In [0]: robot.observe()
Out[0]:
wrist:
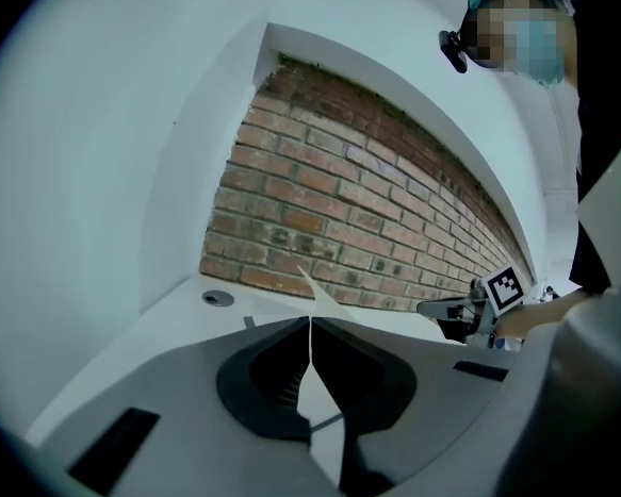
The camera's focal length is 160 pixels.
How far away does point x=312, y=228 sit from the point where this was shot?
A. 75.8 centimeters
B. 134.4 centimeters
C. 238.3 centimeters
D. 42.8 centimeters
D. 42.8 centimeters
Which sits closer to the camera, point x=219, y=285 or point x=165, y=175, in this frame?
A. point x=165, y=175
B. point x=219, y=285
A. point x=165, y=175
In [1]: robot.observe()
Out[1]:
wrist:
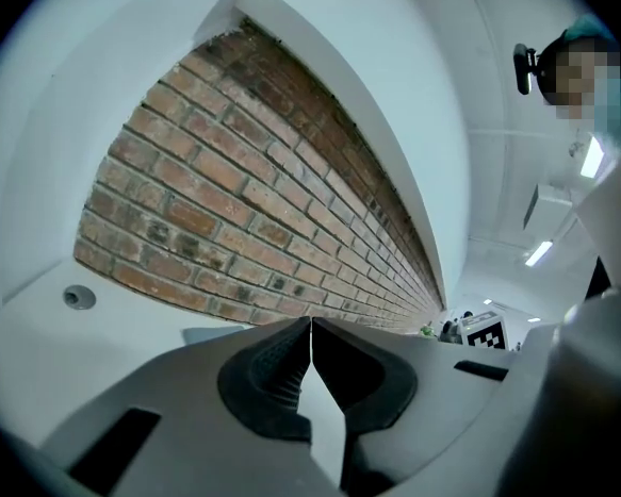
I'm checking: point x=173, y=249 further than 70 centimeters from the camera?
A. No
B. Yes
A. No
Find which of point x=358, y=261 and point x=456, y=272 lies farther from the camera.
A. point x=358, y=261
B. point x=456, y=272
B. point x=456, y=272
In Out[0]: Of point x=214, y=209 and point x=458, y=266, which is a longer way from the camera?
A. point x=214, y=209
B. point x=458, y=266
B. point x=458, y=266
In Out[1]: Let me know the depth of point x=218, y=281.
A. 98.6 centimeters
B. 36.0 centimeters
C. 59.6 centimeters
B. 36.0 centimeters
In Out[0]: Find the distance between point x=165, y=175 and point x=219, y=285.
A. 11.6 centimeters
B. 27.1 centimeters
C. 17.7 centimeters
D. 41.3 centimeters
B. 27.1 centimeters
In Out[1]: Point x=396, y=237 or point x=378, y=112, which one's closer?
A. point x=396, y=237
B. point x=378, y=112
B. point x=378, y=112
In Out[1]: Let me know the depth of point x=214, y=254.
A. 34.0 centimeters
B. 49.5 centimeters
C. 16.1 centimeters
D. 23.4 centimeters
A. 34.0 centimeters
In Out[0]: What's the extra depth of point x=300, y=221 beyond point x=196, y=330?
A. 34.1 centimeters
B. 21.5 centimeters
B. 21.5 centimeters
